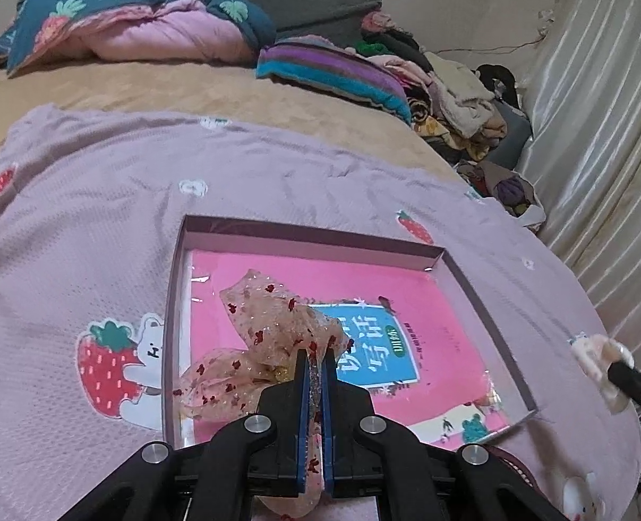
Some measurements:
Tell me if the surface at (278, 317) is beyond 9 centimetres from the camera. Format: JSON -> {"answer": true}
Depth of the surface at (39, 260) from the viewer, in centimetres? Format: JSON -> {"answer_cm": 19.8}
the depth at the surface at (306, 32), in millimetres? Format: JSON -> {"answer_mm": 1543}
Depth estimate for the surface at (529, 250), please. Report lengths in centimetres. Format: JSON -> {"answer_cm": 59.4}
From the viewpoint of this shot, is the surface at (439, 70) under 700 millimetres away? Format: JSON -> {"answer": false}
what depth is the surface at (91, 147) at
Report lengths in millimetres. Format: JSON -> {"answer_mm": 338}
